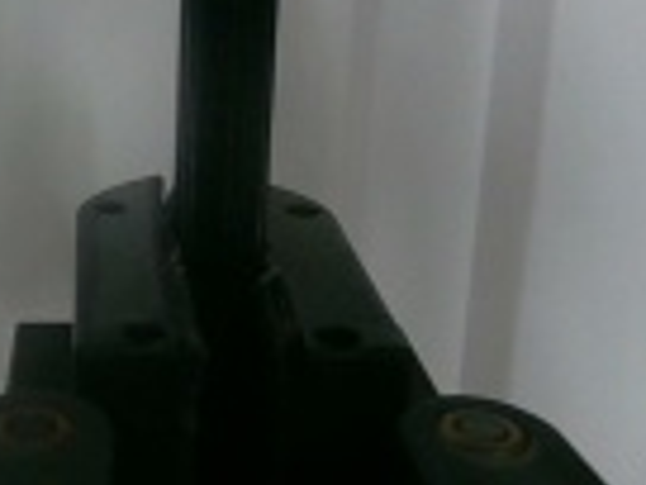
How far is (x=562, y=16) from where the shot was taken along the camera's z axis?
0.23 meters

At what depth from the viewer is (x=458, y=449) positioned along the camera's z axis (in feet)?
0.25

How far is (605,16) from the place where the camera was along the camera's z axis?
23.5 cm

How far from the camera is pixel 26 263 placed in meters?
0.20

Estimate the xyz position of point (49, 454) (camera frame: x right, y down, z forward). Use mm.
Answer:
(-19, 15, 70)

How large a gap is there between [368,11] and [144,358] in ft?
0.51

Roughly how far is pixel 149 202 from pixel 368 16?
0.380 feet

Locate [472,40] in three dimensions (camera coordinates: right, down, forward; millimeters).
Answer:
(30, -43, 229)

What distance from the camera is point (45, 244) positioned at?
20.2 centimetres

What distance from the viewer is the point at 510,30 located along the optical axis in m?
0.23

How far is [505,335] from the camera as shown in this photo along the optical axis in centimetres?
24.7

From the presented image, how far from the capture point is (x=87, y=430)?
7.3cm

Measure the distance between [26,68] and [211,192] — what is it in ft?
0.38

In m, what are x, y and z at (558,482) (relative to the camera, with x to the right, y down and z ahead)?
(0.015, 0.016, 0.074)

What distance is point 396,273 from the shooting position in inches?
9.29
